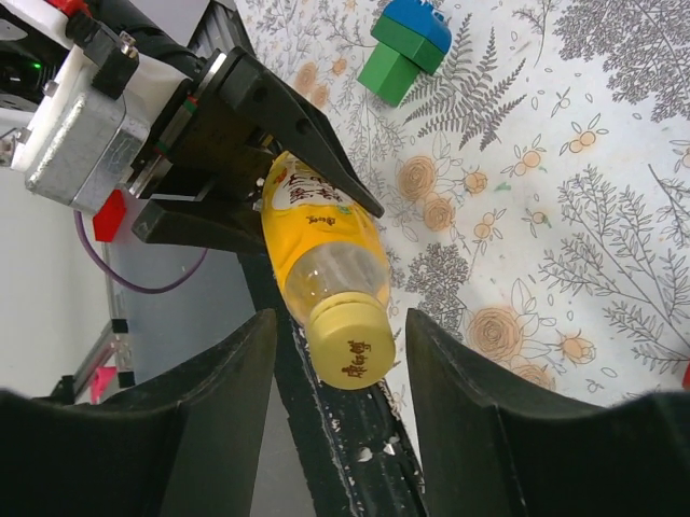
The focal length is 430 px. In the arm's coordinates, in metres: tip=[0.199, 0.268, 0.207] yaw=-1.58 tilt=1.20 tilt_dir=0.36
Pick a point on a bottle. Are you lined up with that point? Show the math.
Bottle: at (329, 261)
Going straight down, the gripper lands at: (341, 317)
Offset right in the image ~ -0.016 m
Offset up in the image ~ 0.023 m
Image right, in the arm's axes = (cos(yaw), sin(yaw)) = (cos(-1.58), sin(-1.58)) = (-0.009, -1.000)
Image up, in the arm's axes = (-sin(yaw), cos(yaw)) = (1.000, -0.009)
Move = offset right * image right + offset up * image up = -0.016 * (-0.009, -1.000) + 0.023 * (1.000, -0.009) = (0.023, 0.016) m
Goal = tip + move = (0.199, 0.268) + (0.023, 0.016) = (0.222, 0.284) m
Length of the move = sqrt(0.023**2 + 0.016**2) = 0.028 m
Lined up (within 0.02 m)? 0.028 >= 0.02, so no
